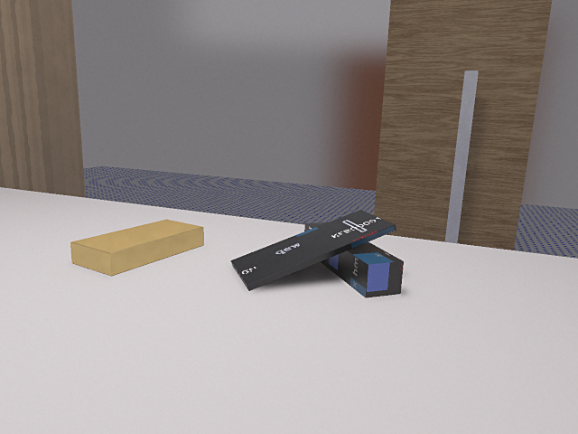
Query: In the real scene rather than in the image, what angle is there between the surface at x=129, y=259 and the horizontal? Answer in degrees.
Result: approx. 90 deg
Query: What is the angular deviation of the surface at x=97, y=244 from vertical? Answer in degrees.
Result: approx. 88 deg
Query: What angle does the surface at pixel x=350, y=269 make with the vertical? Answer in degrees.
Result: approx. 0 deg
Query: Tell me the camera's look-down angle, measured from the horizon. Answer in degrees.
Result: approx. 13 deg
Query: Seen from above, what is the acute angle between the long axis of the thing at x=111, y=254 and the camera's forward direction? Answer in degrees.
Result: approx. 31 deg
